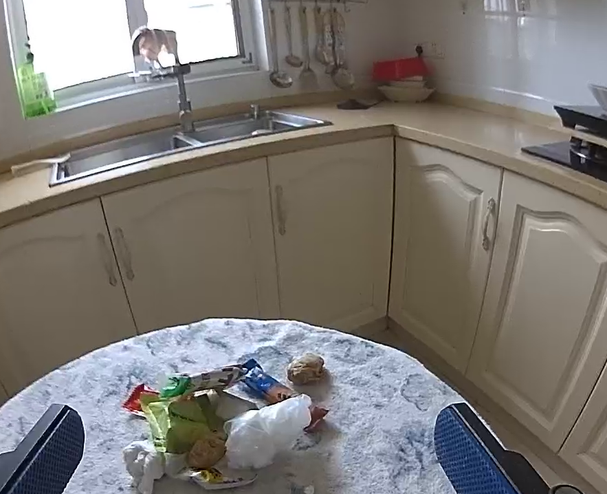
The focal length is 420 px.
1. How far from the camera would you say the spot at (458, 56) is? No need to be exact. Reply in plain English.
The estimated depth of the spot at (458, 56) from the camera is 1.58m.
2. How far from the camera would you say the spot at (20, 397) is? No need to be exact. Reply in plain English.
The estimated depth of the spot at (20, 397) from the camera is 0.39m.
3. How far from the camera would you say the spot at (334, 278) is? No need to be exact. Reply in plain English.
The estimated depth of the spot at (334, 278) from the camera is 1.34m.
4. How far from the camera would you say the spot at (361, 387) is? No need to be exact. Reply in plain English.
The estimated depth of the spot at (361, 387) from the camera is 0.41m.
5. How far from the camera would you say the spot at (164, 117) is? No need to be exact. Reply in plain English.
The estimated depth of the spot at (164, 117) from the camera is 1.42m.
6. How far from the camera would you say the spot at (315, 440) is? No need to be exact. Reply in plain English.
The estimated depth of the spot at (315, 440) from the camera is 0.36m.
